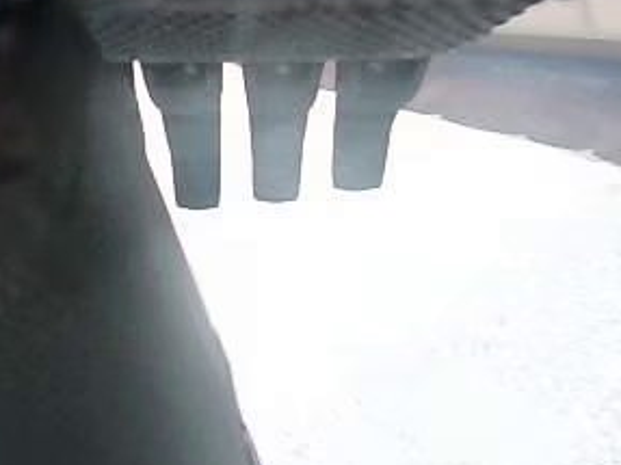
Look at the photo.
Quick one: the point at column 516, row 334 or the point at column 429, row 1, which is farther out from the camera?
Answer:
the point at column 516, row 334
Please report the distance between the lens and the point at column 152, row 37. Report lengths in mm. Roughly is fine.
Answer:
approx. 68 millimetres
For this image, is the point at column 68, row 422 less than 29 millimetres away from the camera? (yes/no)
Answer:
no
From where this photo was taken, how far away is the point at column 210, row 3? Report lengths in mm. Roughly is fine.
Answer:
approx. 59 millimetres
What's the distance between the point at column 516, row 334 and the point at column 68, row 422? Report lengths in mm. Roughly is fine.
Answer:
approx. 571 millimetres
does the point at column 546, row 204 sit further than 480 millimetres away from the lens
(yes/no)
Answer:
yes
